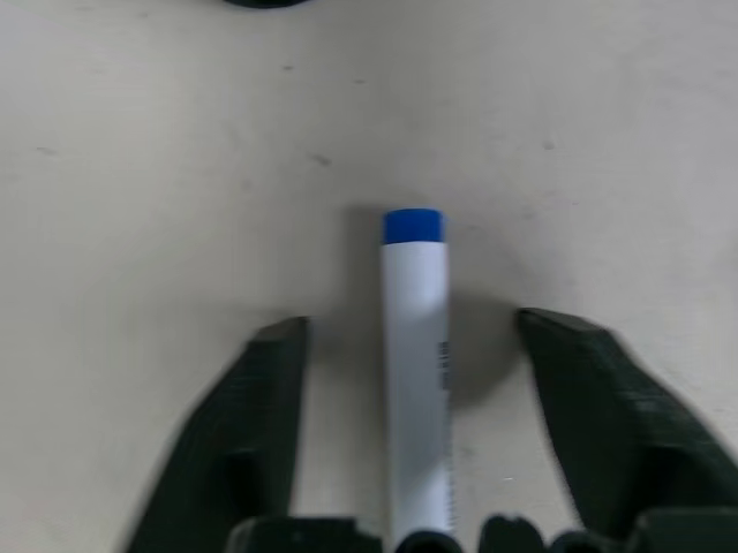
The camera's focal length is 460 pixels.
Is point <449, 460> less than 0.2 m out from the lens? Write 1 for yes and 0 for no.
1
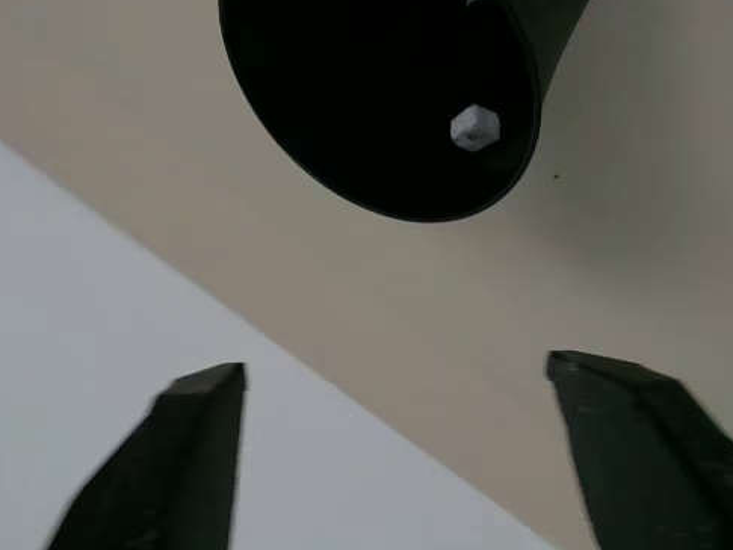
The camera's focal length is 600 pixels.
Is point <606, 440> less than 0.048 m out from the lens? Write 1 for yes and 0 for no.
0
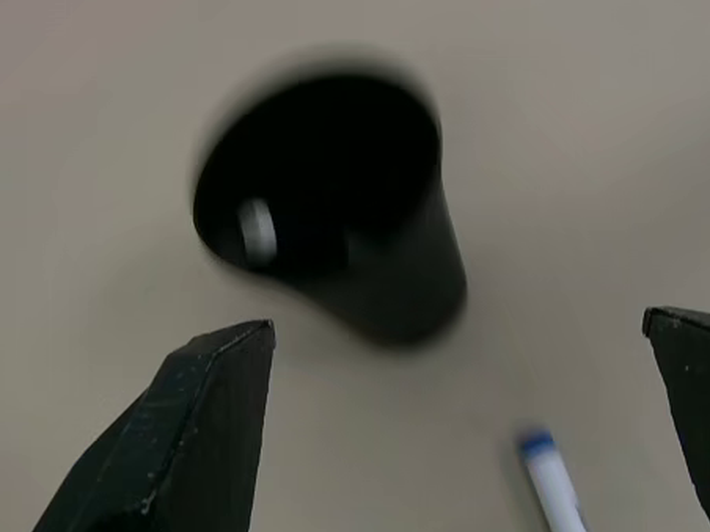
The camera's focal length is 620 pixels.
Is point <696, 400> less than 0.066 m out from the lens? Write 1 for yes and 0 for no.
0
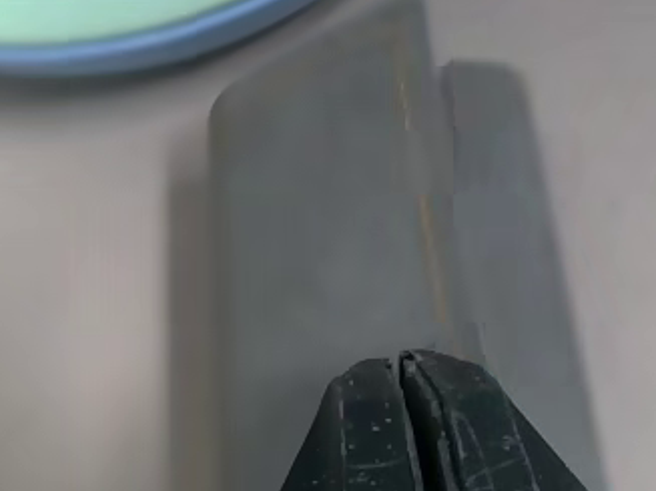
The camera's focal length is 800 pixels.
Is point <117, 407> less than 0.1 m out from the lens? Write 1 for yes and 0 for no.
0
